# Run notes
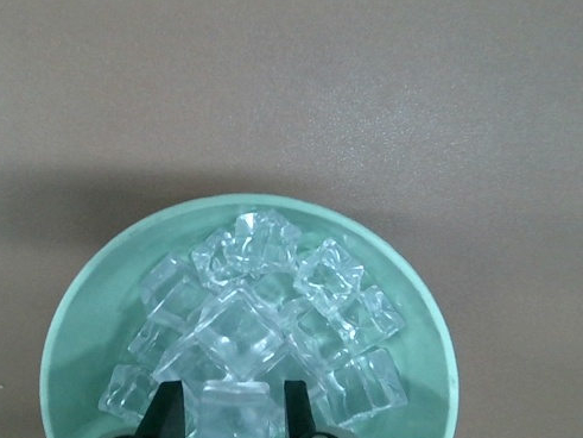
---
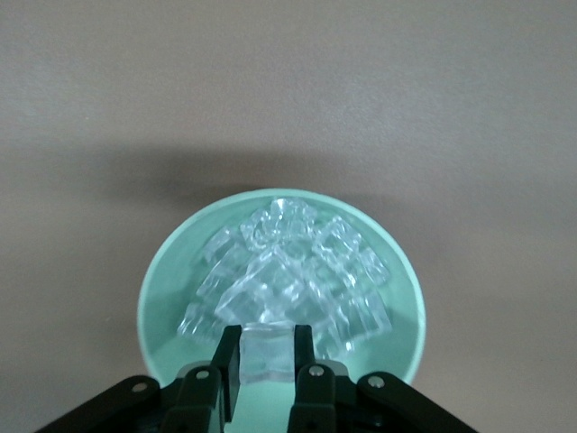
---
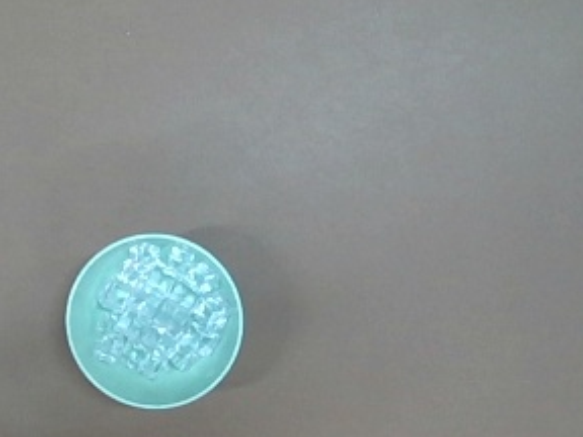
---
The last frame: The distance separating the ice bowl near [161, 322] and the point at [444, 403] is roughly 24.5 cm.
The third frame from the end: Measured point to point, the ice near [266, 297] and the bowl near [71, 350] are 7.0 cm apart.
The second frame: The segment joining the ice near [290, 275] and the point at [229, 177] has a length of 6.8 cm.
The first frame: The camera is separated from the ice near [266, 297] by 17.1 cm.
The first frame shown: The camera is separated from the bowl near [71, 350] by 15.0 cm.
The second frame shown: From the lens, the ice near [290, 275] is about 18.6 cm away.
